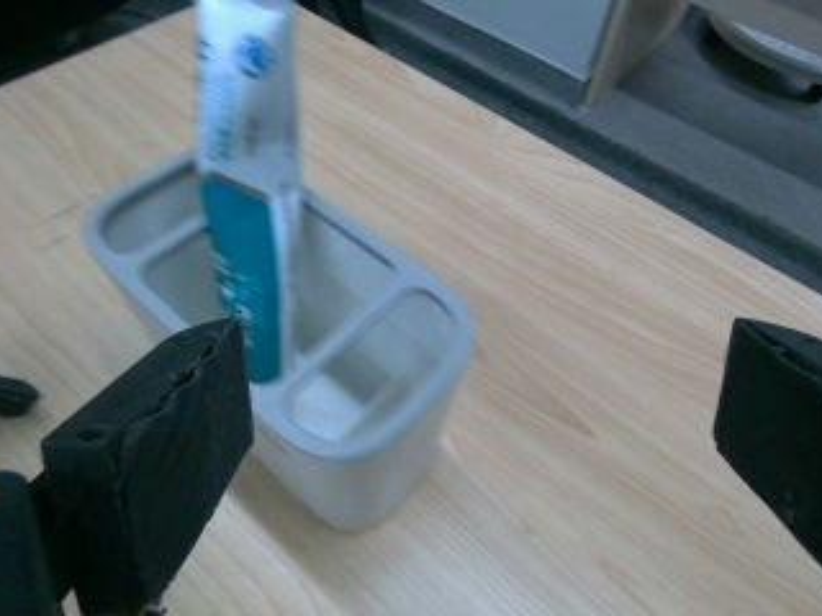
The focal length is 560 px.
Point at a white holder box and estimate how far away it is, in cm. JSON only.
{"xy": [350, 411], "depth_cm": 28.5}
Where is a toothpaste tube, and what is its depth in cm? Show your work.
Position in the image: (250, 160)
Edges: (202, 192), (302, 188)
Size in pixels = √((302 − 202)² + (192 − 188)²) = 100 px
Physical size ≈ 3.5 cm
Depth = focal length × physical size ÷ size in pixels = 560 × 3.5 ÷ 100 = 19.6 cm
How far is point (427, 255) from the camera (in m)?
0.359
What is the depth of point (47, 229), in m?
0.348
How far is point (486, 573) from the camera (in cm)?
25.4
